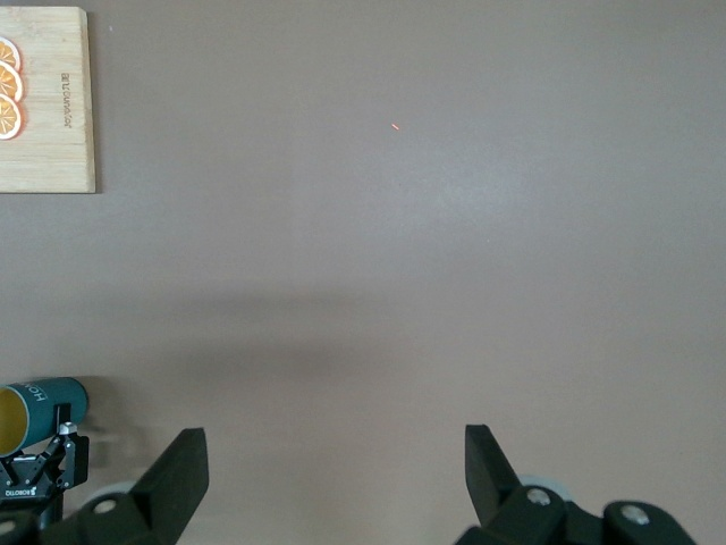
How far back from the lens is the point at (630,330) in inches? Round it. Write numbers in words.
twenty-three inches
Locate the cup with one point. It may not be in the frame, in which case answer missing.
(40,411)
